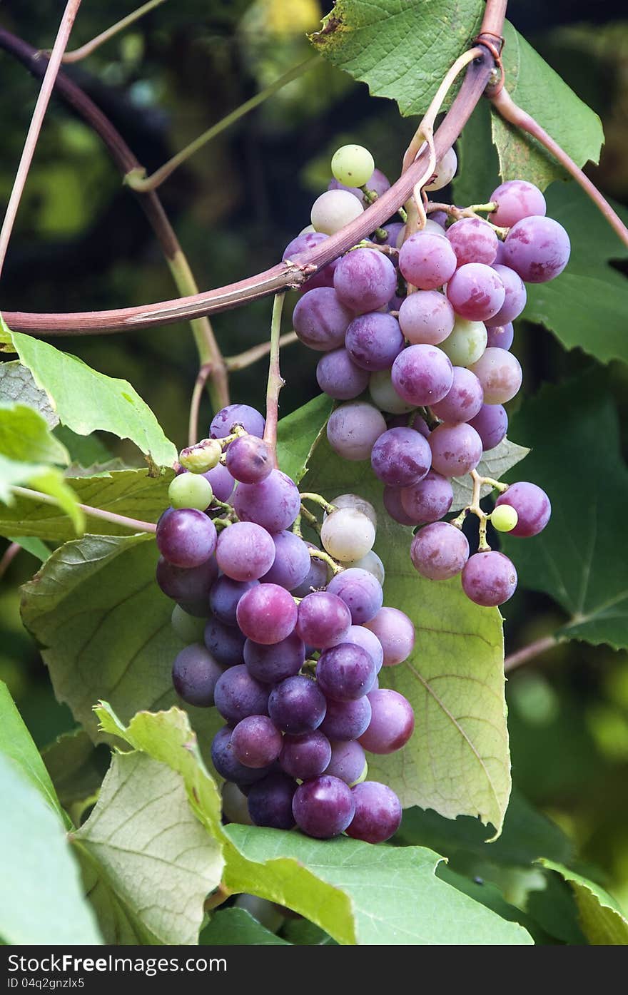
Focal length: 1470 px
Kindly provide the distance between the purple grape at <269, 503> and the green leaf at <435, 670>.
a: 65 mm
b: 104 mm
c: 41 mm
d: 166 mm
b
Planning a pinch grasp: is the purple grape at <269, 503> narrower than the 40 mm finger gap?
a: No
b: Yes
b
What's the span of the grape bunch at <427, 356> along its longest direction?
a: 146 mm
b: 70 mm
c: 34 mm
a
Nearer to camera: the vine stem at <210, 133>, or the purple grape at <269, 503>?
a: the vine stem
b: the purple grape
b
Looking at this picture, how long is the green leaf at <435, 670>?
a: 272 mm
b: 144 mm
b
